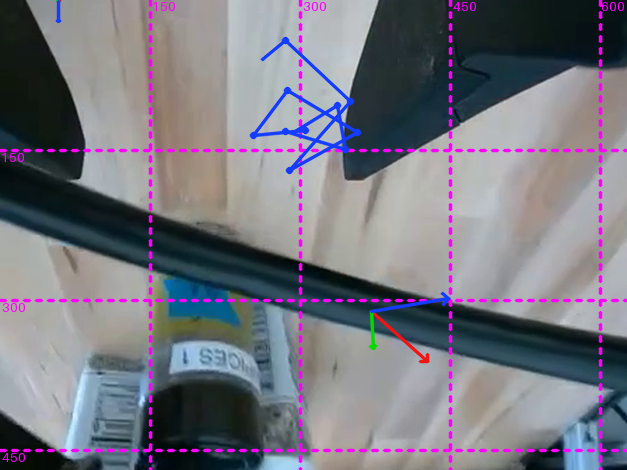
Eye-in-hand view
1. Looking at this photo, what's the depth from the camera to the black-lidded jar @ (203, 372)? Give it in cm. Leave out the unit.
15.4
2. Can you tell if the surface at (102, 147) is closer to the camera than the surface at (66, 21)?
No
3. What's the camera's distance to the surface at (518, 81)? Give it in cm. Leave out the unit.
6.5
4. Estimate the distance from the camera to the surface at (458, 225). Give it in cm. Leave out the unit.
23.9
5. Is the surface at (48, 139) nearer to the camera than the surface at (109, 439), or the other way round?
surface at (48, 139)
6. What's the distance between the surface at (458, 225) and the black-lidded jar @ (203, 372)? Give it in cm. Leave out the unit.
14.9
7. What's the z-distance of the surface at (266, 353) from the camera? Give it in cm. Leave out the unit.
20.5
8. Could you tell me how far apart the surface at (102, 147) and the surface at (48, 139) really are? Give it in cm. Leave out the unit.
9.8
